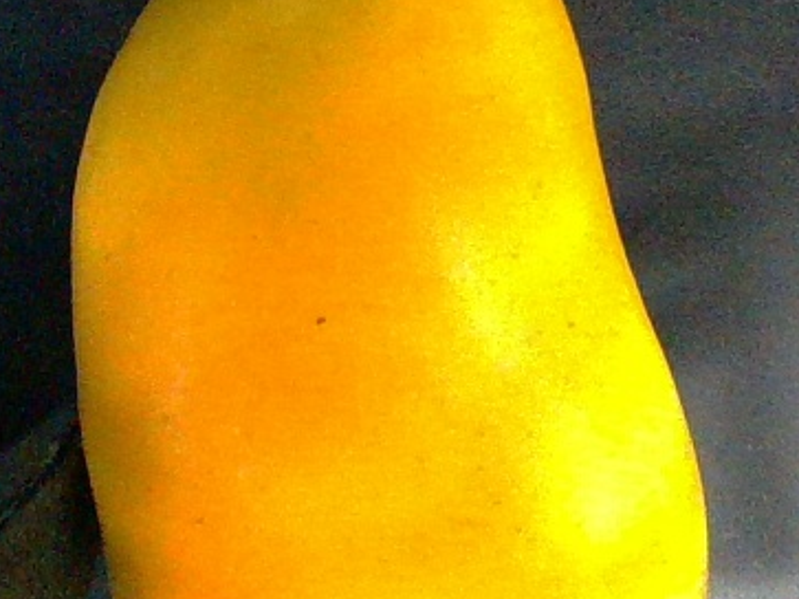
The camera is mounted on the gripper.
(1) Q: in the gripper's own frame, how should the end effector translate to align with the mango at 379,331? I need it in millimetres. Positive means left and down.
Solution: 8, -26
